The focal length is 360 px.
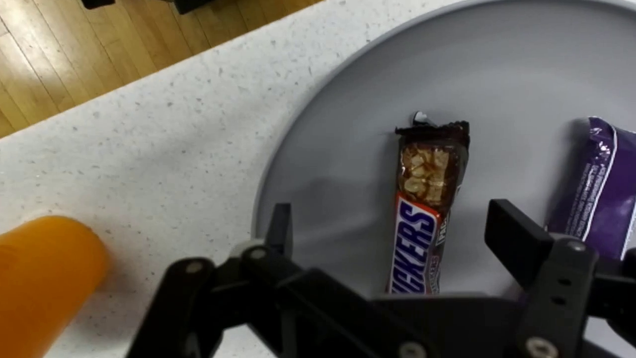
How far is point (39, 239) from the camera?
201 mm

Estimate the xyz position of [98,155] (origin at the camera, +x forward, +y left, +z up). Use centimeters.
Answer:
(20.9, 12.9, 1.1)

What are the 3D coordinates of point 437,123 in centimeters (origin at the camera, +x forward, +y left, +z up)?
(18.5, -5.9, 2.6)

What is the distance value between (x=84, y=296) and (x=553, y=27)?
28.9 cm

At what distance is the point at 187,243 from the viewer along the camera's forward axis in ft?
0.75

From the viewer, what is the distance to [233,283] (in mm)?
108

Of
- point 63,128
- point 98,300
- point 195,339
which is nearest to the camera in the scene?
point 195,339

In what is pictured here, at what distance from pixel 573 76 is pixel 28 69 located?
136.7cm

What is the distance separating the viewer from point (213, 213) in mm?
219

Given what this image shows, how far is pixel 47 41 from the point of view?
3.424ft

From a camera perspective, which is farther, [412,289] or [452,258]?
[452,258]

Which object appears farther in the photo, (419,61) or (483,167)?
(483,167)

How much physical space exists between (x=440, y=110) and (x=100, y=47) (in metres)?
1.15

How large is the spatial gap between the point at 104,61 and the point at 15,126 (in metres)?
0.39

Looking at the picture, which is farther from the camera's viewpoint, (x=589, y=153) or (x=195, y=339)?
(x=589, y=153)

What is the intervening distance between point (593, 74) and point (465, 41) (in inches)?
2.57

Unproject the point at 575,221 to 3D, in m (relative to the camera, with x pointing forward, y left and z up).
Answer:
(0.179, -0.125, -0.023)

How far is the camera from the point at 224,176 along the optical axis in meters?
0.21

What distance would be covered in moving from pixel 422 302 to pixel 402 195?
9.2 cm

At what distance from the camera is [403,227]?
0.602 feet

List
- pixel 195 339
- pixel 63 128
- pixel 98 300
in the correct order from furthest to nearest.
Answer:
pixel 98 300 > pixel 63 128 > pixel 195 339

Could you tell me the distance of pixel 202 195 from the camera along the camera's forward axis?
0.21 meters

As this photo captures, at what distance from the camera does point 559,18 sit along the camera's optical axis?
164mm
